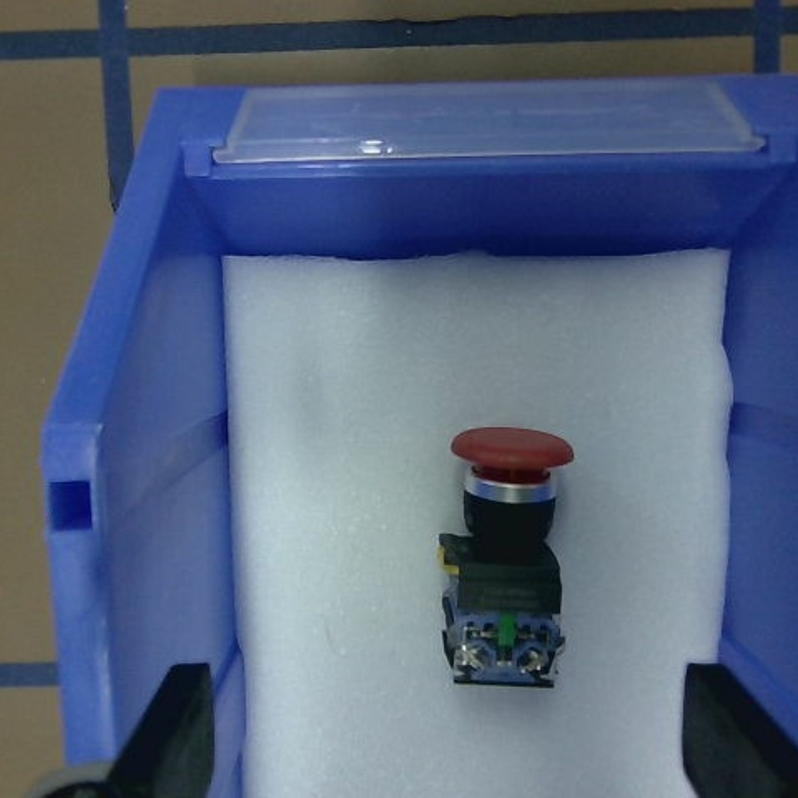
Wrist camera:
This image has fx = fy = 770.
With respect to the gripper, is the blue bin at (x=768, y=183) located on the left or on the right?
Right

Determine, in the wrist camera frame, whether the TCP must shift up or down to point straight at the blue bin at (x=768, y=183).
Up

Looking down the gripper's axis, how far ahead of the tips is the blue bin at (x=768, y=183)?
Approx. 3.2 inches

